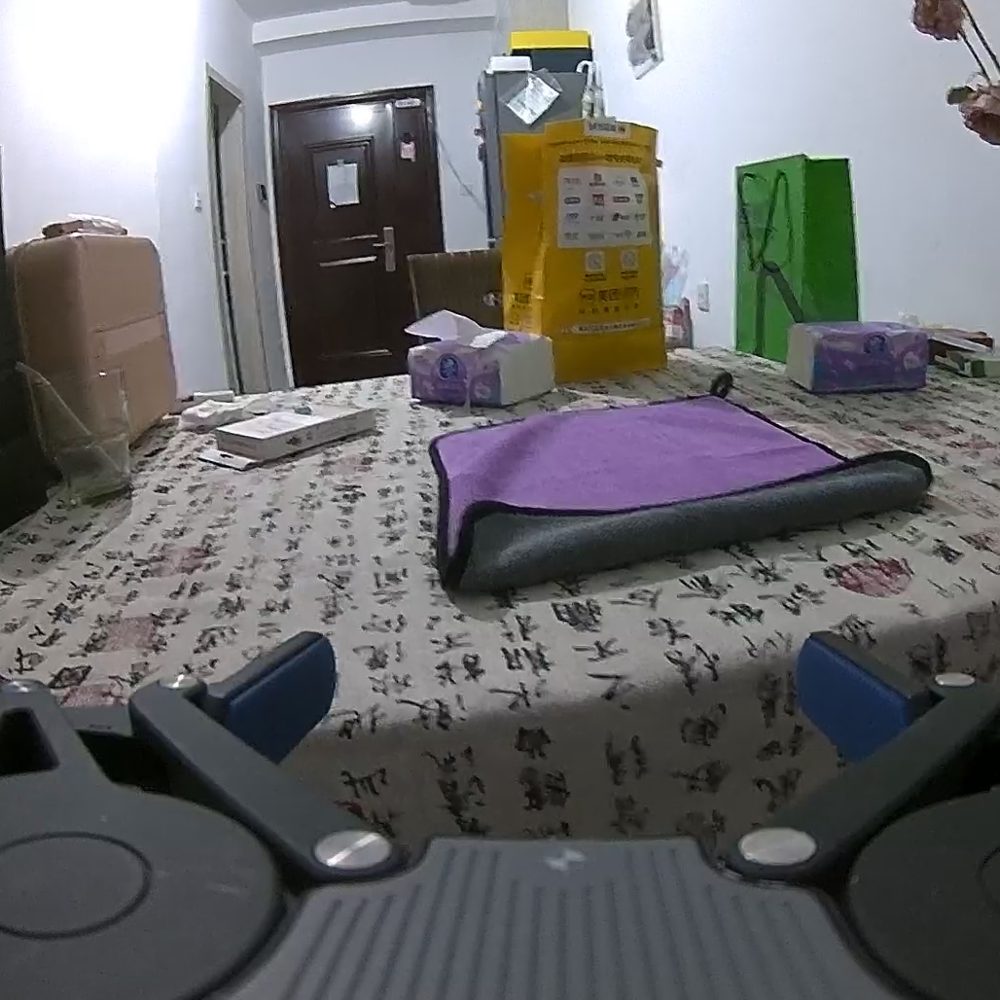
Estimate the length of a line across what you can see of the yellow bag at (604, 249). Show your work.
Real size ≈ 19.4 cm
Opposite edges: (503, 254), (660, 247)
Apparent size = √((660 - 503)² + (254 - 247)²) = 157 px
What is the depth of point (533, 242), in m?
0.846
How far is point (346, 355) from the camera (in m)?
4.807
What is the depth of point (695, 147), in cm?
217.0
